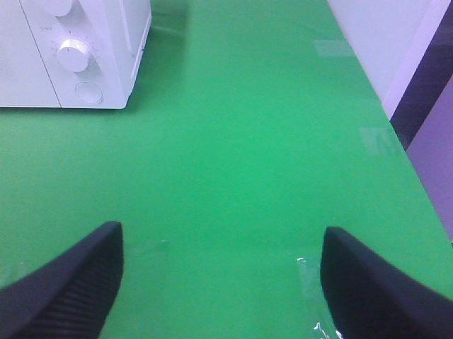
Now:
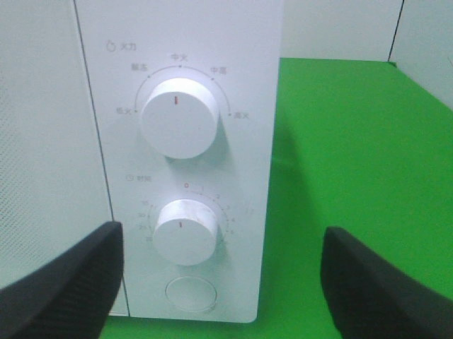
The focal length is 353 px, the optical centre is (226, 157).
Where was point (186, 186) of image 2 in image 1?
[69, 32]
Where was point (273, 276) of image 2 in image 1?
[144, 91]
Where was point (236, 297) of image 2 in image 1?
[112, 94]
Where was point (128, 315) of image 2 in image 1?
[60, 106]
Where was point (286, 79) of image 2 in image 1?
out of view
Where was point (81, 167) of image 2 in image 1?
[16, 23]
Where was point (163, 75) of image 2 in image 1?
out of view
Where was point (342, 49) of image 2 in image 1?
out of view
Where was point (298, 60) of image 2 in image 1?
out of view
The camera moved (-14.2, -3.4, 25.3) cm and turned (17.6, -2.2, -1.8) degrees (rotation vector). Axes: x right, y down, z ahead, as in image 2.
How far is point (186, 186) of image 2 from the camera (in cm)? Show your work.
In image 1: (69, 32)
Lens distortion: small
Without the rotation = (69, 32) rotated by (-17.6, 2.2, 1.8) degrees = (96, 142)
Shift in x = 96 - 186 = -90 px
Pixels from centre = 96 - 226 = -130 px
Depth = (focal length * move right - pixels from centre * move ahead) / shift = (353 * (-14.2) - (-130) * 25.3) / (-90) = (-5012.6 - (-3289)) / (-90) = -1723.6 / (-90) = 19.2 cm
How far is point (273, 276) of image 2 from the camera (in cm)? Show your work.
In image 1: (144, 91)
Lens distortion: small
Without the rotation = (144, 91) rotated by (-17.6, 2.2, 1.8) degrees = (159, 198)
Shift in x = 159 - 273 = -114 px
Pixels from centre = 159 - 226 = -67 px
Depth = (focal length * move right - pixels from centre * move ahead) / shift = (353 * (-14.2) - (-67) * 25.3) / (-114) = (-5012.6 - (-1695.1)) / (-114) = -3317.5 / (-114) = 29.1 cm
